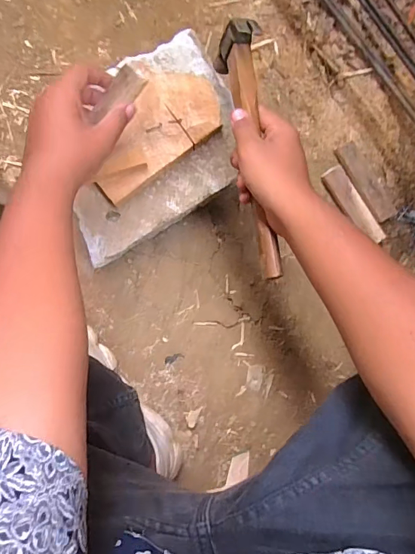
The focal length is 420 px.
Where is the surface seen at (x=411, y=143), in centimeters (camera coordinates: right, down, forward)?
(30.2, -19.7, 62.2)

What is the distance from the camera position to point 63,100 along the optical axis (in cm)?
38.5

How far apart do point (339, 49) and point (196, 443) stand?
2.033 ft

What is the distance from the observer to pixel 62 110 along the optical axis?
38.2 cm

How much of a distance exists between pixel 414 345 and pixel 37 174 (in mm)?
319

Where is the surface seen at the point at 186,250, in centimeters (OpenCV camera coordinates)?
(-3.1, -3.9, 62.7)

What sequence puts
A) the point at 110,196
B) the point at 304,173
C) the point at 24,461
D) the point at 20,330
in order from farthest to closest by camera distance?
1. the point at 110,196
2. the point at 304,173
3. the point at 20,330
4. the point at 24,461

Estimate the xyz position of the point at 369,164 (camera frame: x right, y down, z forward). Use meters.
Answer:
(0.239, -0.165, 0.619)

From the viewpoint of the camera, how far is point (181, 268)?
24.71 inches

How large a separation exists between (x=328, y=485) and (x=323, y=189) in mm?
422

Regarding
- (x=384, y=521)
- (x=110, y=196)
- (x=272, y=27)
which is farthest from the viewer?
(x=272, y=27)

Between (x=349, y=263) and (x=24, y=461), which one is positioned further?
(x=349, y=263)

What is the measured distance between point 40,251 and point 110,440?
28.2 centimetres

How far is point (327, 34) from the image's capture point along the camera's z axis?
2.012ft

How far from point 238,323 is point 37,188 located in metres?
0.369

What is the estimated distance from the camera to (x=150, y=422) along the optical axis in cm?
59.7

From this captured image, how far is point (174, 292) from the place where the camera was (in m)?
0.629

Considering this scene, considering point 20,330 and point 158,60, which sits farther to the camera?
point 158,60

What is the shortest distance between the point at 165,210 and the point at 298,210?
0.755 ft

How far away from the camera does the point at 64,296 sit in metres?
0.291

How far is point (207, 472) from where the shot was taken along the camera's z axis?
0.636 meters

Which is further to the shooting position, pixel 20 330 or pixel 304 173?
pixel 304 173

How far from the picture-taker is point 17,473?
199 mm
